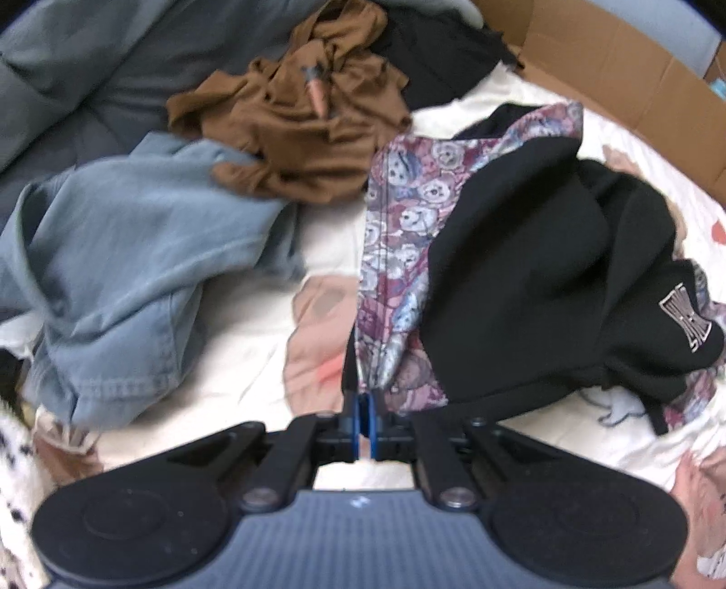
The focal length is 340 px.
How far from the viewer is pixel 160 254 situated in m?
0.24

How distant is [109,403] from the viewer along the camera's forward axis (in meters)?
0.22

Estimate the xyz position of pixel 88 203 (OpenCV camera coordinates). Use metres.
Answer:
(-0.238, -0.099, 0.208)

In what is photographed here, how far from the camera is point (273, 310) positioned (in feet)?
1.05

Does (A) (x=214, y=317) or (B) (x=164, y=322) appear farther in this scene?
(A) (x=214, y=317)

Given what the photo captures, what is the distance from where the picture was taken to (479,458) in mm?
77

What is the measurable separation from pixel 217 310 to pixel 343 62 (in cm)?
35.4

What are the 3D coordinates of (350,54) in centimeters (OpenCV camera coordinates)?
(-1.3, -35.0, 34.6)

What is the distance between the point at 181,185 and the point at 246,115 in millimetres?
87

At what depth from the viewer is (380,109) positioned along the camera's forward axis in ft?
1.17

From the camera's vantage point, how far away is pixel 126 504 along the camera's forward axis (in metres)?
0.05

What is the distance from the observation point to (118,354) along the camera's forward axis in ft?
0.75

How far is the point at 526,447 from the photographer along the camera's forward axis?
7.8 cm

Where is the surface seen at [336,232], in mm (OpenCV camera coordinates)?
(-26, -87, 340)

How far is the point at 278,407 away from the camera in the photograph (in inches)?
11.29

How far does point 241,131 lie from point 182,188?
10.9 cm

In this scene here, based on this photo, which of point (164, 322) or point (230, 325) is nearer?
point (164, 322)

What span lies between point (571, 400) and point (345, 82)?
0.46 meters

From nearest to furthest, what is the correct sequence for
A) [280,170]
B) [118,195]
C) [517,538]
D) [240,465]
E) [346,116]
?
[517,538] < [240,465] < [118,195] < [280,170] < [346,116]

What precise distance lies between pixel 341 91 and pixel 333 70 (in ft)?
0.15

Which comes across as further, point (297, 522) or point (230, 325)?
point (230, 325)

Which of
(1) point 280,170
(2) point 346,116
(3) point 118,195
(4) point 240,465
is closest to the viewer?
(4) point 240,465

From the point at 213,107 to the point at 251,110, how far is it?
0.11 metres
